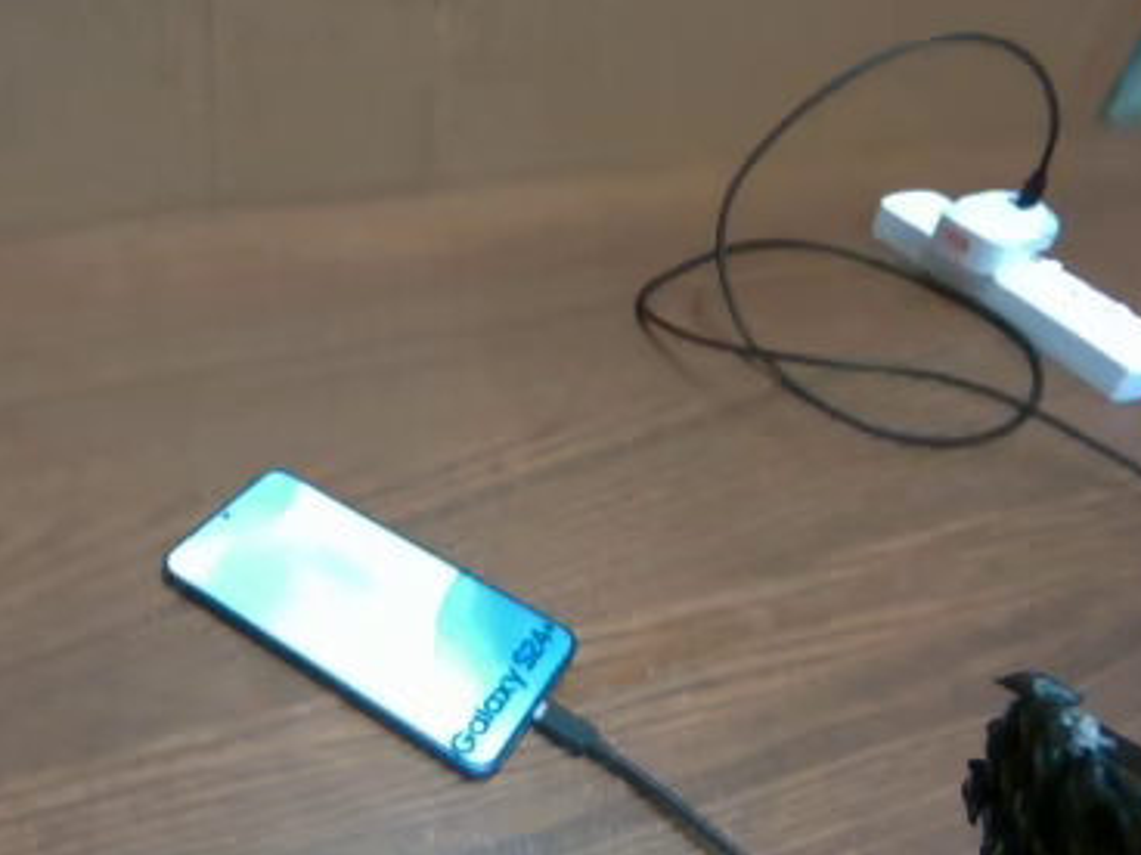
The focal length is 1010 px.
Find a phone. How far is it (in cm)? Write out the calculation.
Position in the image: (367, 611)
Opposite edges: (221, 509), (533, 712)
Size in pixels = √((533 − 221)² + (712 − 509)²) = 372 px
Real size ≈ 15.5 cm
Distance from the camera = focal length × real size ÷ size in pixels = 1010 × 15.5 ÷ 372 = 42.1 cm
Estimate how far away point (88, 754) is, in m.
0.347
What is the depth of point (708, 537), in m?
0.458
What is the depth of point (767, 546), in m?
0.456
